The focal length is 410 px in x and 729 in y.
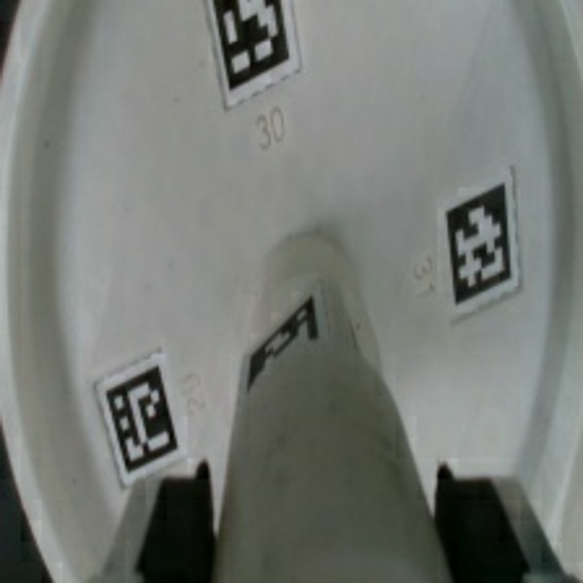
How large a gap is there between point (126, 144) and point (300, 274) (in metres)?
0.06

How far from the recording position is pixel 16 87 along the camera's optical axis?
11.8cm

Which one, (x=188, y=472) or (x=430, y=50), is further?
(x=188, y=472)

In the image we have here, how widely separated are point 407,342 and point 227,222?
6.8cm

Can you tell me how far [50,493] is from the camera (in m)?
0.14

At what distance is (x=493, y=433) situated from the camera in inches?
6.13

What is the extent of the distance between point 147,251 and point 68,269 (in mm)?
26

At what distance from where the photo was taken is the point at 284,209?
138 mm

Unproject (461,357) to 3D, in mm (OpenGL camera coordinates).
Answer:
(61, -15, -150)

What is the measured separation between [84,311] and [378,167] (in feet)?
0.34

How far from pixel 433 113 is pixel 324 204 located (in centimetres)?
3.9

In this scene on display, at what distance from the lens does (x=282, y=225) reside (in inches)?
5.45

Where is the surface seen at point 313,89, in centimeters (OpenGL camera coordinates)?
(0.6, 3.5, -13.2)

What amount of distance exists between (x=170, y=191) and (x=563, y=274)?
0.14m

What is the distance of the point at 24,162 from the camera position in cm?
12.5

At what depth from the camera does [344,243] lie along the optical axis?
5.53 inches

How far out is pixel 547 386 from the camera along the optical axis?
15.0cm

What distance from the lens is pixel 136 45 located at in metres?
0.13

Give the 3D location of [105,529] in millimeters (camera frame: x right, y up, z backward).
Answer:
(-70, -50, -152)
